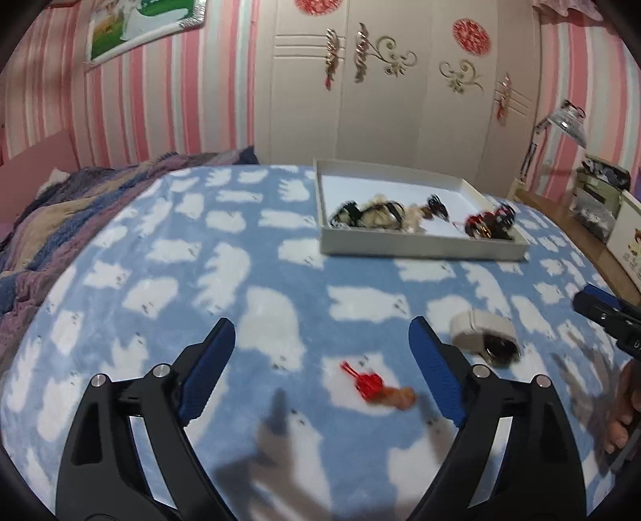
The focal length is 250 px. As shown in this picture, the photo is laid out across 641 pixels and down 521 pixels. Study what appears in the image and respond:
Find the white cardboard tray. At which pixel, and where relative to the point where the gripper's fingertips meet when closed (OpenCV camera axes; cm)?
(421, 244), offset (11.6, -4.7, 13.6)

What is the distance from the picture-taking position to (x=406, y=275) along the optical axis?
0.26 m

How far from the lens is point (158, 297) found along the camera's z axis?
197 mm

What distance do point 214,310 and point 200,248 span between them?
0.10m

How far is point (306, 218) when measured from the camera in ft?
1.08

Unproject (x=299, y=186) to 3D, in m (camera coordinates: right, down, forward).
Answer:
(-0.035, -0.118, 0.410)

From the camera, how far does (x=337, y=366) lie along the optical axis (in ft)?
0.56

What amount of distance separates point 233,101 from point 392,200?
159.5cm

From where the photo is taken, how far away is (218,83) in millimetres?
1327

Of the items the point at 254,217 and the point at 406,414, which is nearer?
the point at 406,414

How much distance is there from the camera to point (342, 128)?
3.438ft

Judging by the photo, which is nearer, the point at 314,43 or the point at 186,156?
the point at 314,43

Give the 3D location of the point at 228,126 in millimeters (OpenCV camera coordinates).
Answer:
(-667, -934, 1534)

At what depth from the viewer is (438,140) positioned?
1.05 metres

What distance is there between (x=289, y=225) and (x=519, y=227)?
455 millimetres

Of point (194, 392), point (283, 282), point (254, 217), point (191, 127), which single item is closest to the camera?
point (194, 392)

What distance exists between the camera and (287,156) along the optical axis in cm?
113.1

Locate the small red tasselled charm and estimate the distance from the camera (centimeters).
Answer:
(374, 388), 14.6 centimeters

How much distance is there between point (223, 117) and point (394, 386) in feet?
6.16
